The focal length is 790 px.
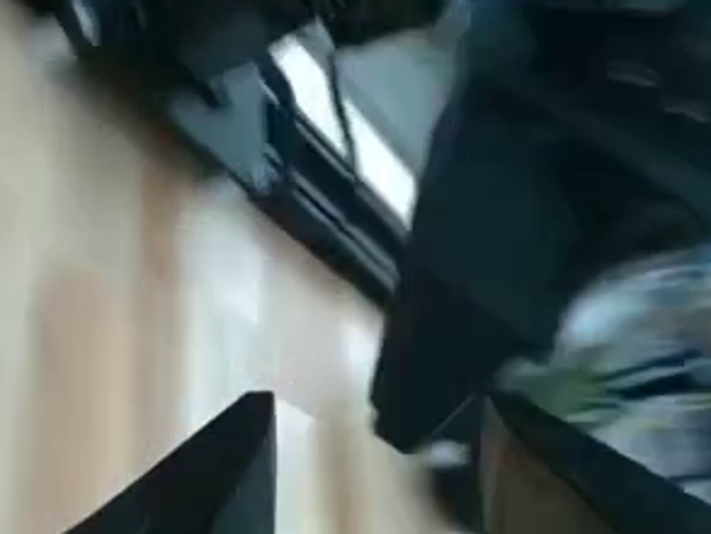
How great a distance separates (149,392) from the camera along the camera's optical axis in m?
0.277

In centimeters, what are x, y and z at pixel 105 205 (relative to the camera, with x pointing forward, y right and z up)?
(29.3, -9.4, 2.3)

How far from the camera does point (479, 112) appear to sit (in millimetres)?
163

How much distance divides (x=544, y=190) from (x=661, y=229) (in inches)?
0.96

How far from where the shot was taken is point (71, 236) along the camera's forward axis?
0.269 metres

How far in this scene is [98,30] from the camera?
0.284 m

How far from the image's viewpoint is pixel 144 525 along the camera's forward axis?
6.6 centimetres

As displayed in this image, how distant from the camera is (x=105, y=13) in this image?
0.956 feet

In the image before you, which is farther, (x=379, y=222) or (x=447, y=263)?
(x=379, y=222)

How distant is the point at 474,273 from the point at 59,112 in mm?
192

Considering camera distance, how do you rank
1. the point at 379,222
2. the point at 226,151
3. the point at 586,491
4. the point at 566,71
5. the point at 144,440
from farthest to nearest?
the point at 379,222, the point at 226,151, the point at 144,440, the point at 566,71, the point at 586,491

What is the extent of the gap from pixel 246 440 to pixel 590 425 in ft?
1.289

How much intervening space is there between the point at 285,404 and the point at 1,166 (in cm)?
16.8

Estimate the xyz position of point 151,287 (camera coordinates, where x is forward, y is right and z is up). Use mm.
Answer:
(301, -79, -8)

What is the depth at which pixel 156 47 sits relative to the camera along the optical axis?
314 mm

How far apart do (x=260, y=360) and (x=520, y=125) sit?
21.7 cm

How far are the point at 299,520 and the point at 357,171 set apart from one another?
0.740ft

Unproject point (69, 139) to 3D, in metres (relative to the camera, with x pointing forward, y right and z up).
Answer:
(0.287, -0.106, 0.047)

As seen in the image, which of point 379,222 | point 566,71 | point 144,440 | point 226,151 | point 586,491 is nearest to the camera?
point 586,491

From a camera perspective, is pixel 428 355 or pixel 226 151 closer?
pixel 428 355

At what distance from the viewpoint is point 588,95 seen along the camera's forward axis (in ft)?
0.528

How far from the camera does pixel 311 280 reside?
0.436 meters
